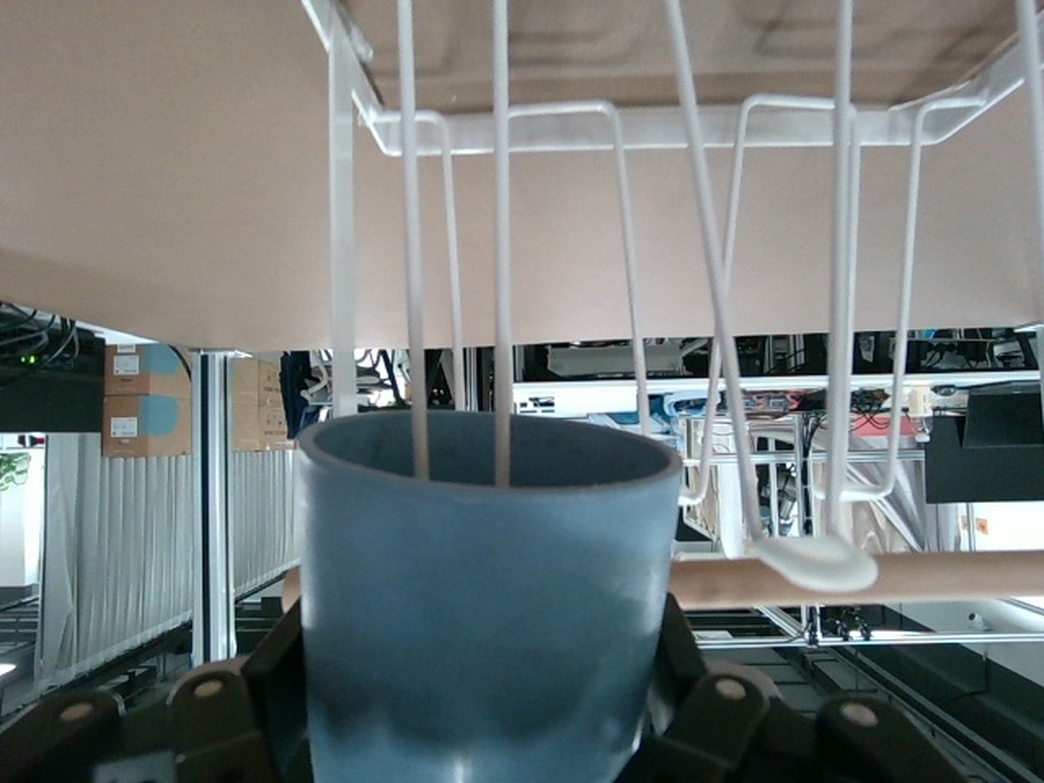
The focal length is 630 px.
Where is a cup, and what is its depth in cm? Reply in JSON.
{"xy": [490, 606], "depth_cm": 9.6}
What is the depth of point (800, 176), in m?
0.324
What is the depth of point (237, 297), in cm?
55.2
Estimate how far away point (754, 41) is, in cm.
20.9
